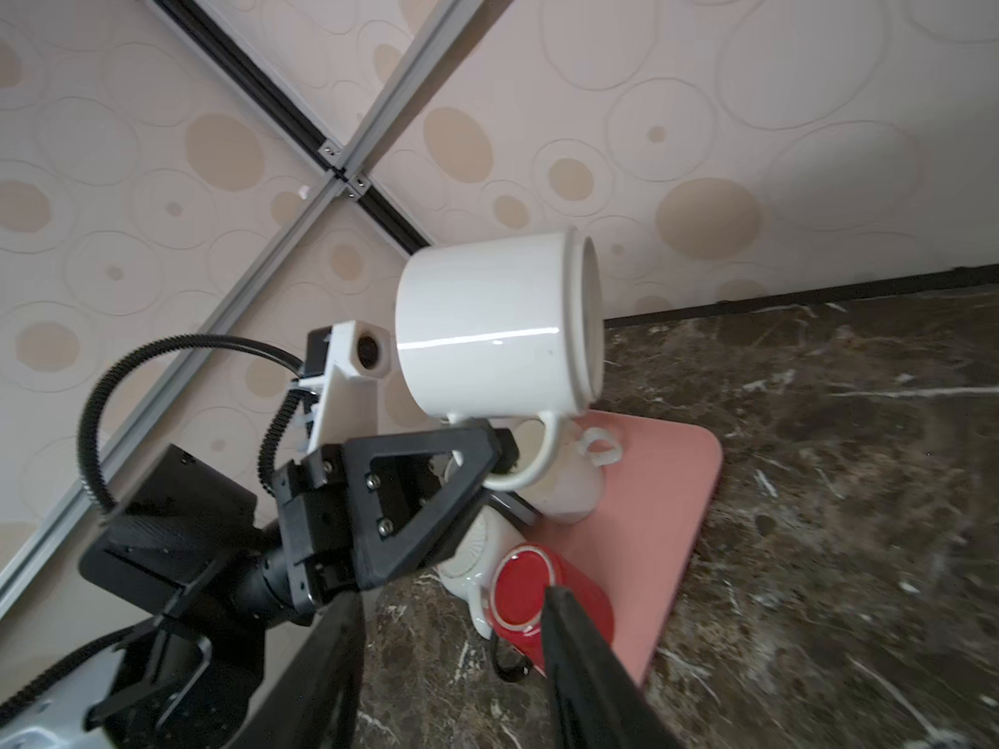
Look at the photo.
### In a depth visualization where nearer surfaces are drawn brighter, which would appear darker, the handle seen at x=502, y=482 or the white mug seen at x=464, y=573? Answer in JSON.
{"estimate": "the white mug"}

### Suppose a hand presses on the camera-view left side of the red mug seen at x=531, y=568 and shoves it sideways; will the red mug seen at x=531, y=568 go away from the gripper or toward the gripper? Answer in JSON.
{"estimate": "away from the gripper"}

